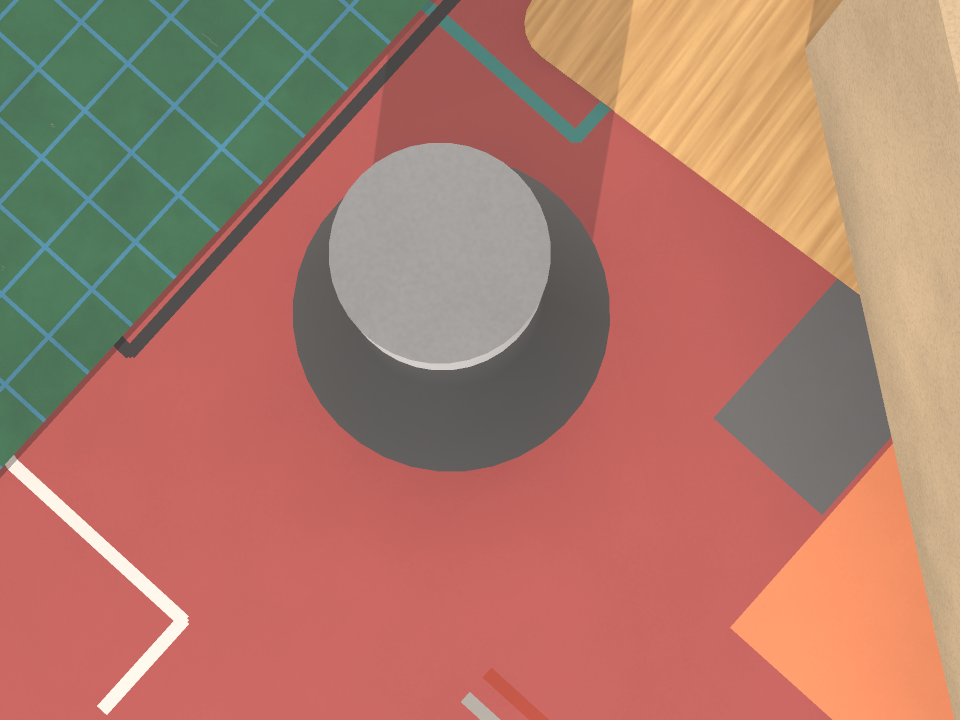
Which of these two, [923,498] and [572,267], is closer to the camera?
[572,267]

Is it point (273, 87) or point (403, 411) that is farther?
point (273, 87)

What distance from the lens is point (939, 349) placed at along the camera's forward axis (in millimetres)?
397

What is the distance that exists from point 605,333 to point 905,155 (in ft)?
0.358

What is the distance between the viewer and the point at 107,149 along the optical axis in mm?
1339

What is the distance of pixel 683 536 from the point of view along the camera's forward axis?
0.460m

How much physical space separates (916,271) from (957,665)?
10.8 cm

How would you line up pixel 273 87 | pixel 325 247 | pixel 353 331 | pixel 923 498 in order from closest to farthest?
1. pixel 353 331
2. pixel 325 247
3. pixel 923 498
4. pixel 273 87

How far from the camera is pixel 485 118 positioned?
466 millimetres

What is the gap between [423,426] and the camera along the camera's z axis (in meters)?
0.302

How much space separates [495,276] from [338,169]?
0.241 metres

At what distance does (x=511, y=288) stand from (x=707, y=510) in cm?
24.1

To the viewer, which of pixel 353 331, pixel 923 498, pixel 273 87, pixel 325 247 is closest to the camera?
pixel 353 331

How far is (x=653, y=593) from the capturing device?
459mm

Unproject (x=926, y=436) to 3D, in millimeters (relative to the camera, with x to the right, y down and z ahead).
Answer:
(110, 19, 424)

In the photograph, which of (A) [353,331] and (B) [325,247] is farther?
(B) [325,247]

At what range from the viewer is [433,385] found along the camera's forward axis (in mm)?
282

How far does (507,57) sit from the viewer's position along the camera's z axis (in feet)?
1.533

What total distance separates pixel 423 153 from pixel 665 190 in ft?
0.788

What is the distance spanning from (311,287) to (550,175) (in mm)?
165

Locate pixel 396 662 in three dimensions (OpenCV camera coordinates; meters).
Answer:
(-0.022, 0.080, 0.458)

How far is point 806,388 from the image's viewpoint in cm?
46.2

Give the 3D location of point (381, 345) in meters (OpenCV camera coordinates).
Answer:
(-0.013, -0.002, 0.231)
